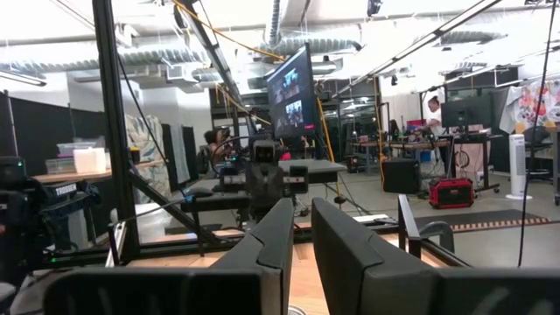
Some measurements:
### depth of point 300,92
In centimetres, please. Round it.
117

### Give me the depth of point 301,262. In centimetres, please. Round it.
63

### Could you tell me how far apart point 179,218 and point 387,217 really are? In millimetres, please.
592

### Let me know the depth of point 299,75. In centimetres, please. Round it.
116

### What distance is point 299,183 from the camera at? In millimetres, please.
623

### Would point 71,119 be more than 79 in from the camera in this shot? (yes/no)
yes

